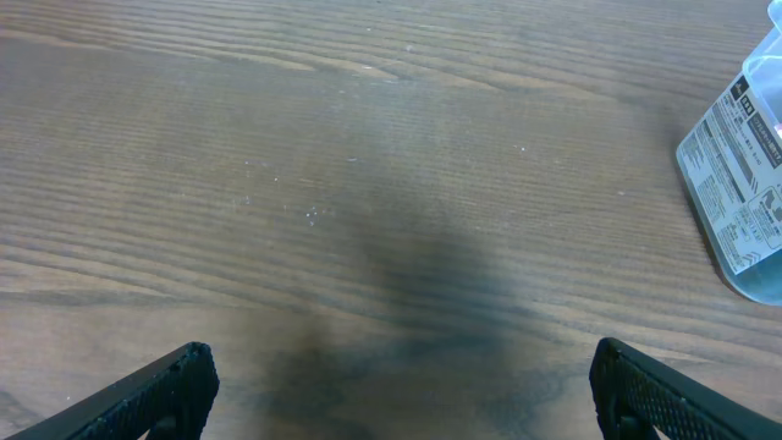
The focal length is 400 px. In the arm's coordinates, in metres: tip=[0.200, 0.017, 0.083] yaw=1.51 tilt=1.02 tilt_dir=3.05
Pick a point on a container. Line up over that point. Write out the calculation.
Container: at (728, 152)
Spot straight below the gripper: (382, 412)
Gap right in the image ≈ 0.181 m
Gap up in the image ≈ 0.121 m
Image right, in the arm's axes = (cos(yaw), sin(yaw)) = (cos(1.51), sin(1.51)) = (0.061, 0.998)
Image up, in the arm's axes = (-sin(yaw), cos(yaw)) = (-0.998, 0.061)
Move = gap right · image right + gap up · image up = 0.181 · (0.061, 0.998) + 0.121 · (-0.998, 0.061) = (-0.110, 0.188) m
Target = tip + move = (0.200, 0.017) + (-0.110, 0.188) = (0.090, 0.205) m
Distance to move = √((-0.110)² + 0.188²) = 0.218 m
Lined up to begin with (within 0.02 m)? 0.218 ≥ 0.02, so no
